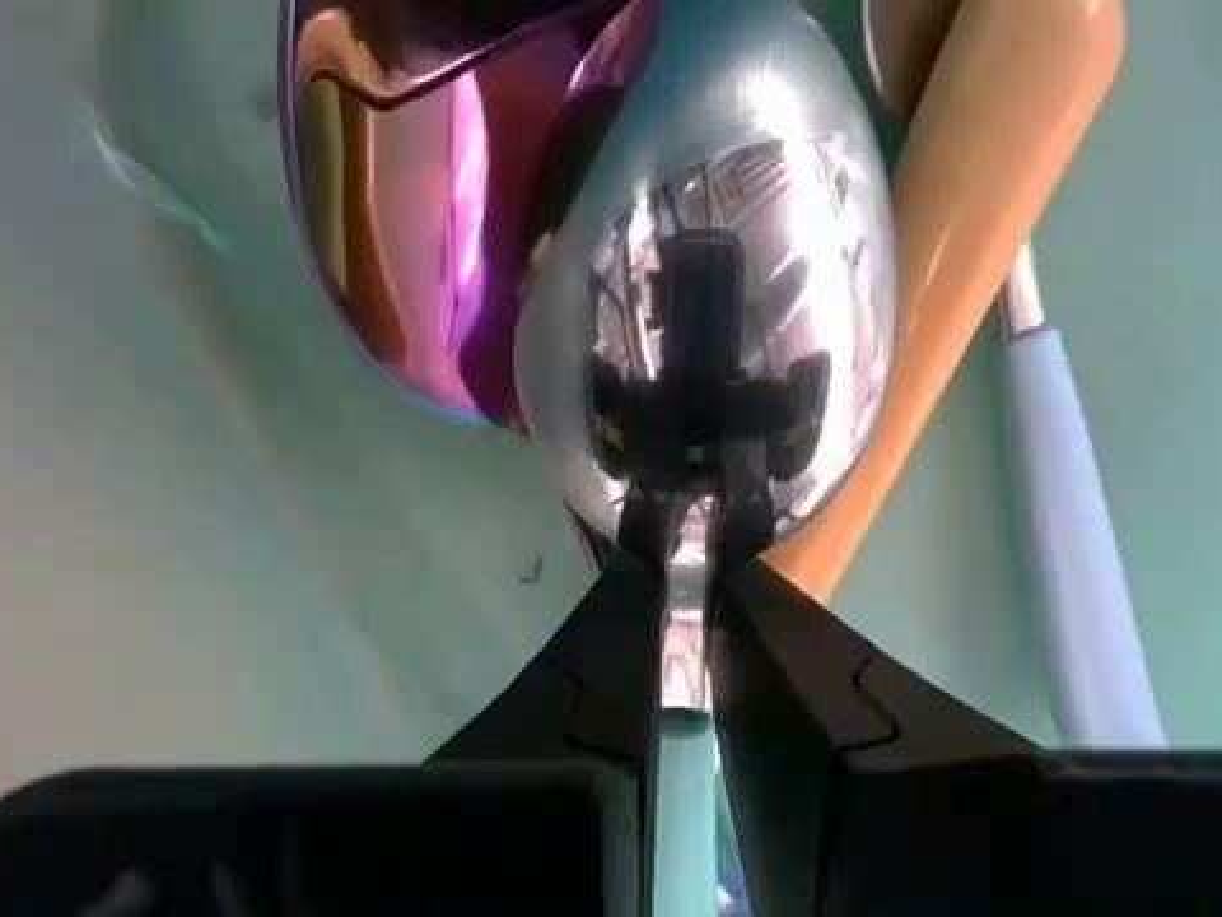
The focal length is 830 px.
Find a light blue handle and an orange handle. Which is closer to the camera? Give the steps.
Light blue handle: pixel (1062, 548), depth ≈ 12.5 cm
Orange handle: pixel (976, 182), depth ≈ 9.2 cm
Comparison: 9.2 < 12.5
Closer: orange handle
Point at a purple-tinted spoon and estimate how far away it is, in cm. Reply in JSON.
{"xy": [406, 202], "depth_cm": 8.3}
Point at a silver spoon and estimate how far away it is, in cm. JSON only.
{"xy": [698, 281], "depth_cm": 8.2}
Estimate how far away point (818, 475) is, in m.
0.092
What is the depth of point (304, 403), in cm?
11.2
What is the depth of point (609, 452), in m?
0.089
